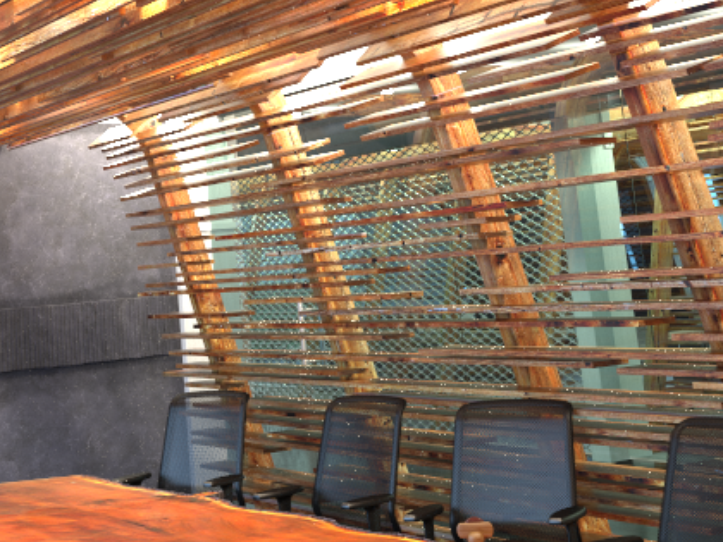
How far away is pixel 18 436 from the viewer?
1136 cm

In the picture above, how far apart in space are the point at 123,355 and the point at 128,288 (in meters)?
0.50

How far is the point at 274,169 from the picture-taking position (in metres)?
8.55

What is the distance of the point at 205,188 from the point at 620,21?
6.49 meters

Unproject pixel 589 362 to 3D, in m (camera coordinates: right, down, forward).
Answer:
(0.98, 0.37, 6.92)

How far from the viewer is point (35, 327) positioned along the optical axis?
1143 centimetres

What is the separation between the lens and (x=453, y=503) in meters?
7.22

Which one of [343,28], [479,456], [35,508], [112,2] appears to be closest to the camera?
[112,2]

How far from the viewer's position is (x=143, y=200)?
1195cm

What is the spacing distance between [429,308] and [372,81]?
118cm

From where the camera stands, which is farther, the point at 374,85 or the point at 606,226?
the point at 606,226

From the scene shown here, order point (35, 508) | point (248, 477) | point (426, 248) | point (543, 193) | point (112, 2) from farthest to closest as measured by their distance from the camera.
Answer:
point (248, 477)
point (426, 248)
point (543, 193)
point (35, 508)
point (112, 2)

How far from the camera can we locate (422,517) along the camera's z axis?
274 inches

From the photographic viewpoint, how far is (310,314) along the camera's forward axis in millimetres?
8781

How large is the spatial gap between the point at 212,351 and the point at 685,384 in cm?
335

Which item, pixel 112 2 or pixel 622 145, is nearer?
pixel 112 2

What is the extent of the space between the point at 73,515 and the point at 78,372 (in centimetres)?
414

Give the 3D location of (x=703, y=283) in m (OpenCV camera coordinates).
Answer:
(1.32, 0.03, 6.15)

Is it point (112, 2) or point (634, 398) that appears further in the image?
point (634, 398)

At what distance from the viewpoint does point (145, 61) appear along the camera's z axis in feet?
23.7

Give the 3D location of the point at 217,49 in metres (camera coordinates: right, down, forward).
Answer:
(-0.67, -1.02, 7.05)

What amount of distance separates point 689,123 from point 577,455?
1.69 metres

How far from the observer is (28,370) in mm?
11419
